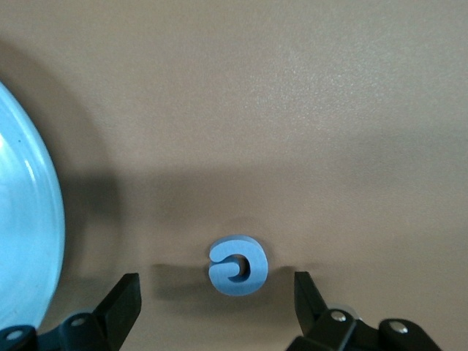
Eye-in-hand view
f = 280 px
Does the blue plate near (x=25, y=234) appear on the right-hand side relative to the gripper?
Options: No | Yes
No
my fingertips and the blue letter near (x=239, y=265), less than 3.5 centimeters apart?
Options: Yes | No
Yes
